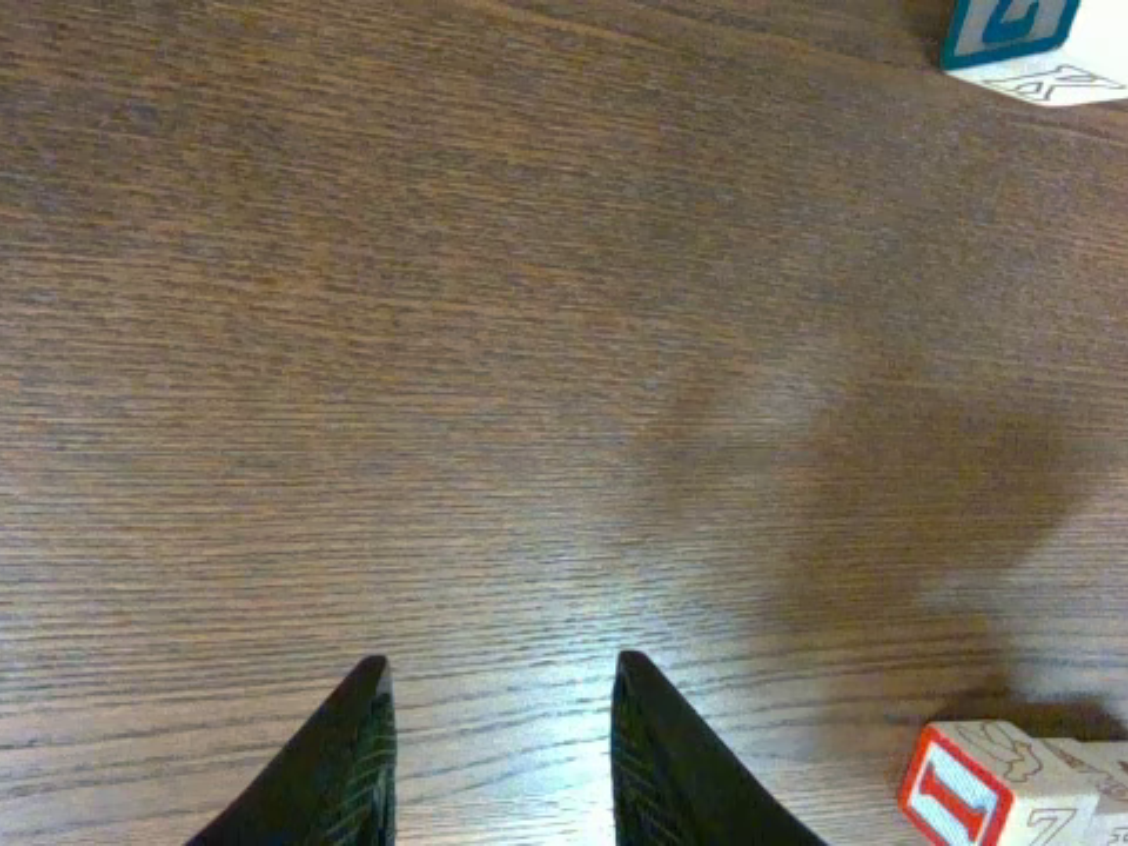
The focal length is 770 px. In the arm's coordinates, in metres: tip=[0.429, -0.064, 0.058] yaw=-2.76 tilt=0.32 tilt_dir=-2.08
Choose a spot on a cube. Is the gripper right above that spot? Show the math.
Cube: at (1049, 50)
Spot straight below the gripper: (422, 506)
Gap right in the picture ~ 0.112 m
Gap up in the picture ~ 0.089 m
Picture right, in the arm's axes = (cos(yaw), sin(yaw)) = (cos(-2.76), sin(-2.76)) = (-0.928, -0.372)
Picture up, in the arm's axes = (-sin(yaw), cos(yaw)) = (0.372, -0.928)
Move = gap right * picture right + gap up * picture up = 0.112 * (-0.928, -0.372) + 0.089 * (0.372, -0.928) = (-0.071, -0.124) m
Target = tip + move = (0.429, -0.064) + (-0.071, -0.124) = (0.358, -0.188) m
Distance to move = sqrt((-0.071)**2 + (-0.124)**2) = 0.143 m
Lined up (within 0.02 m)? 0.143 >= 0.02, so no
